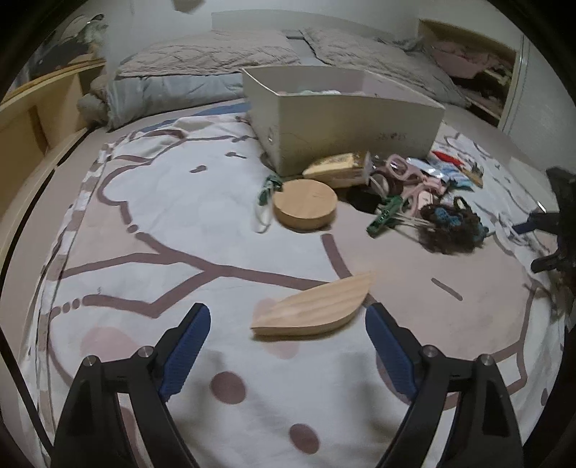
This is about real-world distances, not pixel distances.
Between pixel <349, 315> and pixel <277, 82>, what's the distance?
Pixel <349, 315> and pixel <277, 82> sit about 468 mm from each other.
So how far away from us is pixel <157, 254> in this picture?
Seen from the camera, pixel <157, 254> lies at a depth of 183 mm.
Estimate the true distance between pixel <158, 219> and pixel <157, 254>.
Pixel <158, 219> and pixel <157, 254> are 52 mm apart.
